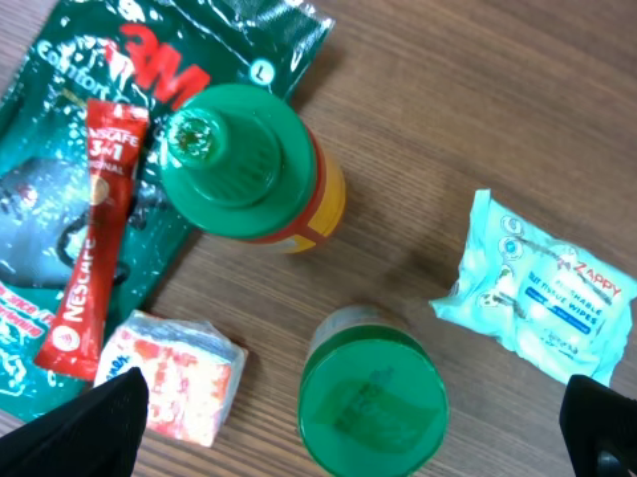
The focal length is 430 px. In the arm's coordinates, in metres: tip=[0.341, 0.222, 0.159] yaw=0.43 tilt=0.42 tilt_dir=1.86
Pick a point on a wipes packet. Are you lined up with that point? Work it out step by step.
Wipes packet: pixel (539, 297)
Spot straight below the gripper: (338, 291)
Gap right in the picture ≈ 0.112 m
Gap up in the picture ≈ 0.000 m
Picture right, in the arm's axes = (cos(yaw), sin(yaw)) = (cos(0.43), sin(0.43)) = (0.909, 0.417)
Picture up, in the arm's axes = (-sin(yaw), cos(yaw)) = (-0.417, 0.909)
Move = gap right × picture right + gap up × picture up = 0.112 × (0.909, 0.417) + 0.000 × (-0.417, 0.909) = (0.102, 0.047) m
New position = tip + move = (0.341, 0.222) + (0.102, 0.047) = (0.443, 0.269) m
Distance to move = √(0.102² + 0.047²) = 0.112 m
Lined up (within 0.02 m)? 0.112 ≥ 0.02, so no
